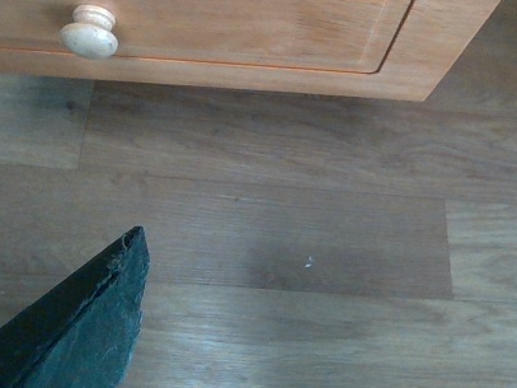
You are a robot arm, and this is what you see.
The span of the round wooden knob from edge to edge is 0.022 m.
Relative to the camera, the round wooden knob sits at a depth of 0.225 m.
